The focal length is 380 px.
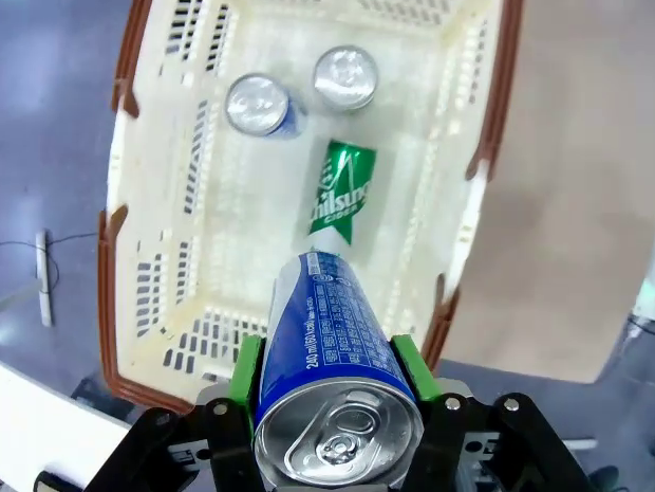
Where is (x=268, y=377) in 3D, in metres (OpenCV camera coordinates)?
(-0.018, 0.040, 0.112)

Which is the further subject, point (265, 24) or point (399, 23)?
point (265, 24)

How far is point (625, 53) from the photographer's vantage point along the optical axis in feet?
1.126

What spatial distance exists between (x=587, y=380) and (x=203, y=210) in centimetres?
59.1

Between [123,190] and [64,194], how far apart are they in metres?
1.524

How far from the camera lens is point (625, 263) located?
411 mm

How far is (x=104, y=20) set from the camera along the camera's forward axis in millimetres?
1193

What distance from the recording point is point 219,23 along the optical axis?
33.0 cm

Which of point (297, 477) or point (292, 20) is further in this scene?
point (292, 20)

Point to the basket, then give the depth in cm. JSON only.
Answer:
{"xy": [124, 129], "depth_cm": 22.9}

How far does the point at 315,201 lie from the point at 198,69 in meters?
0.177

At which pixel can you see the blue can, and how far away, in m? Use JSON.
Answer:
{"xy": [330, 341], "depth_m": 0.116}

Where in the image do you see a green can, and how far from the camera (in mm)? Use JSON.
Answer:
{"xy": [342, 190], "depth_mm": 372}

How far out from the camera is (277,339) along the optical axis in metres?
0.130

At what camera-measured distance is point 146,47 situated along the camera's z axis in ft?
0.729

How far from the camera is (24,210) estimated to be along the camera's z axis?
4.669 ft

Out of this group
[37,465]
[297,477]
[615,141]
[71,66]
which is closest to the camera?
[297,477]

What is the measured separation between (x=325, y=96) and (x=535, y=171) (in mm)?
273

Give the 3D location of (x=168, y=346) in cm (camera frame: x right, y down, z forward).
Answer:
(-15.8, 9.9, 34.9)

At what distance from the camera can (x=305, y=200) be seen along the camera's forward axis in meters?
0.428
